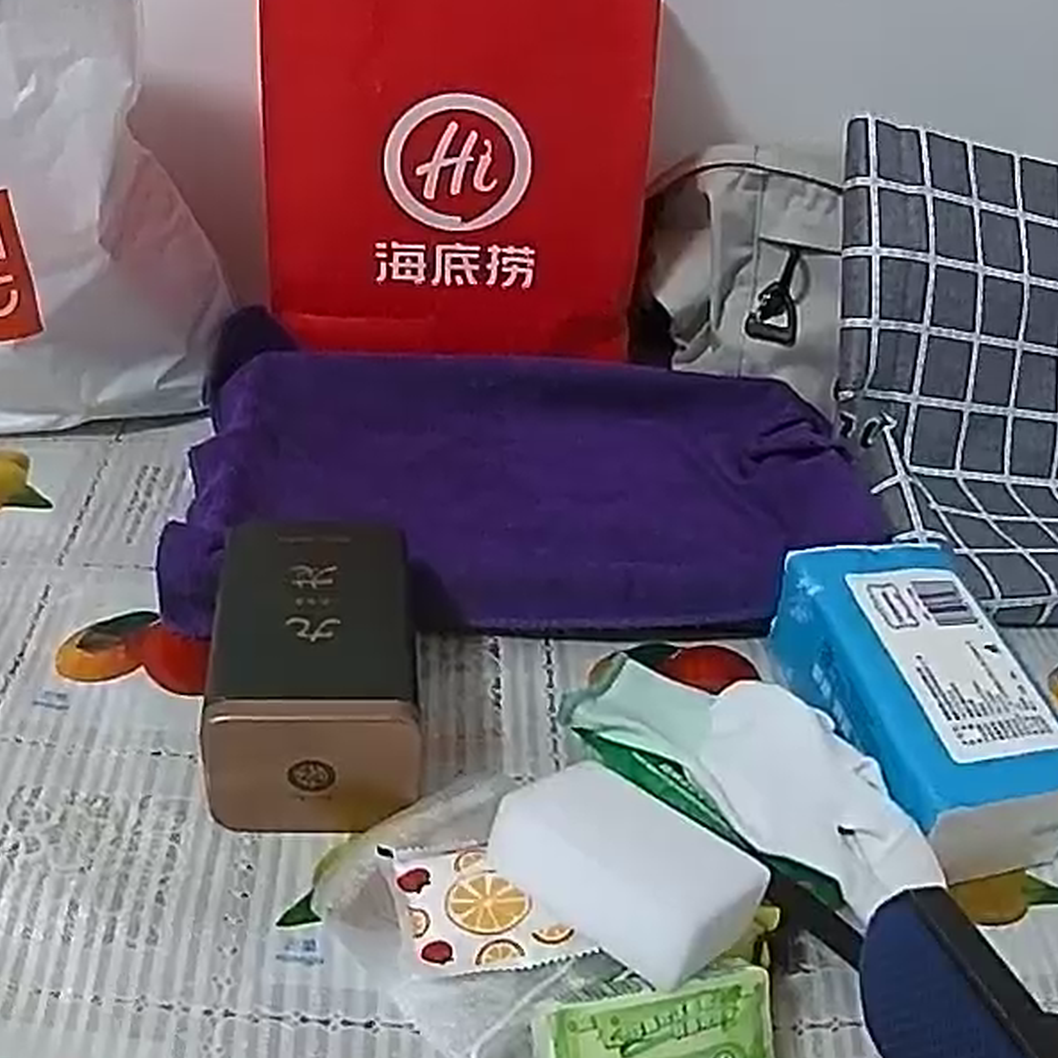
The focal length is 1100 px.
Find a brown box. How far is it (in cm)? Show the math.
Pixel: (310, 740)
Endpoints: (208, 677), (415, 677)
Size in the image = 415 − 208 = 207 px
Real size ≈ 7.7 cm
Depth = focal length × real size ÷ size in the image = 1100 × 7.7 ÷ 207 = 40.9 cm
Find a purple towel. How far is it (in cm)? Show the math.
Pixel: (547, 490)
Endpoints: (193, 474), (858, 471)
Size in the image = √((858 − 193)² + (474 − 471)²) = 665 px
Real size ≈ 36.3 cm
Depth = focal length × real size ÷ size in the image = 1100 × 36.3 ÷ 665 = 60.0 cm
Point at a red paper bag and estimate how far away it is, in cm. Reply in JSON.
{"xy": [458, 111], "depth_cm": 58.7}
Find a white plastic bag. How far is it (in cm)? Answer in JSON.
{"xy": [11, 263], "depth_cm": 54.5}
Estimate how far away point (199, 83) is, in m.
0.681
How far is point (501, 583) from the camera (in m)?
0.500
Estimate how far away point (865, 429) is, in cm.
60.3
